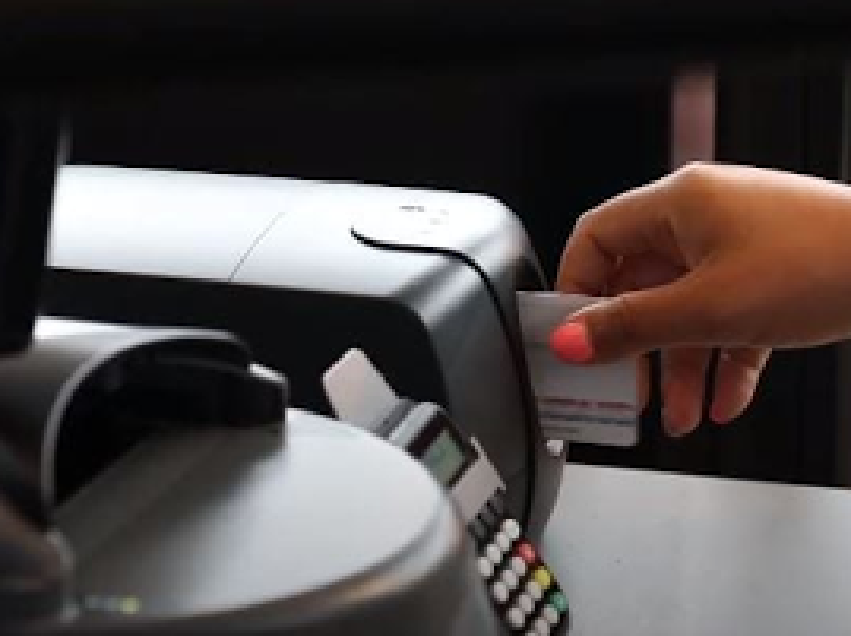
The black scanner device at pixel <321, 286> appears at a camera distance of 124 centimeters.
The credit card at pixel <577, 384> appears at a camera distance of 129 centimeters.
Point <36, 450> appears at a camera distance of 100 centimeters.
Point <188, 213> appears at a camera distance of 130 centimeters.
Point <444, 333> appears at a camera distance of 123 centimeters.
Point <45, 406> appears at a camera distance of 101 centimeters.
